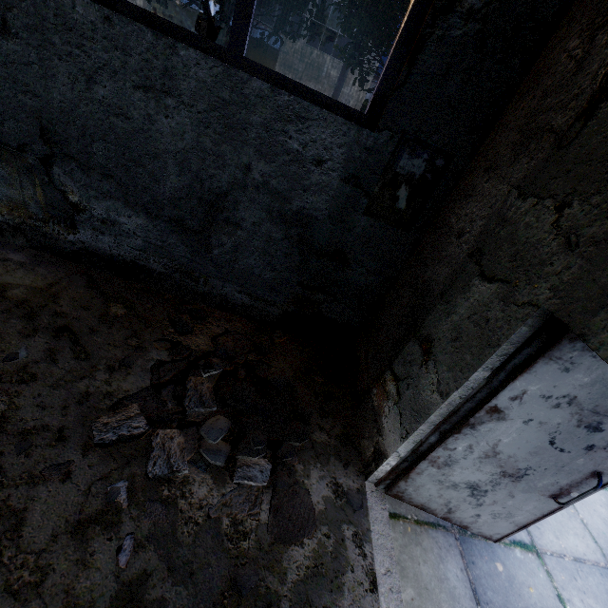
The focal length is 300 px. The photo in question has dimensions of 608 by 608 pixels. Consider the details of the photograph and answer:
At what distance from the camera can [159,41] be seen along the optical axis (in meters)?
2.57

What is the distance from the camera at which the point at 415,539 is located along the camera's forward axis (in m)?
2.76

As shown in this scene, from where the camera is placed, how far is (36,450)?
7.11 ft

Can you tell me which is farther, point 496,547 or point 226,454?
point 496,547

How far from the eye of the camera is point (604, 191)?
1.63 m

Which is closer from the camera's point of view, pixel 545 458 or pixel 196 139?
pixel 545 458

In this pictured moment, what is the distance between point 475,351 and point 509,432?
0.68 m

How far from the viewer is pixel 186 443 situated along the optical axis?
2576 millimetres

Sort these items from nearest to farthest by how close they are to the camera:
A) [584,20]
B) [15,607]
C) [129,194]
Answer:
1. [15,607]
2. [584,20]
3. [129,194]

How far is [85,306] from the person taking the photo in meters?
3.33

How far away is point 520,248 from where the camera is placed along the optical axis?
2.05 metres

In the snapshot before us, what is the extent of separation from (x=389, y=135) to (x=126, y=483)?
3.64 meters

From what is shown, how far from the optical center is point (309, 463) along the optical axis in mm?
2852

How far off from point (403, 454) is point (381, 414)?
1.48 ft

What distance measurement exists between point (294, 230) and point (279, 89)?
130cm

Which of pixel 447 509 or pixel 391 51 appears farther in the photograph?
pixel 447 509

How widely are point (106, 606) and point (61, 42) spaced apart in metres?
4.17

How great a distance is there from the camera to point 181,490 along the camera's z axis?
2301mm

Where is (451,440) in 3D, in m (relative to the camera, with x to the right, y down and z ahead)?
(1.15, 1.06, 2.37)

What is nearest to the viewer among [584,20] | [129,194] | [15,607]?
[15,607]

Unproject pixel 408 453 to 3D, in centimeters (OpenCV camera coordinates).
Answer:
(89, 128, 261)

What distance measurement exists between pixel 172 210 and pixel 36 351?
1.85m

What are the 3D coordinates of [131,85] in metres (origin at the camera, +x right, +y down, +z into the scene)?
(-1.56, -1.98, 2.75)
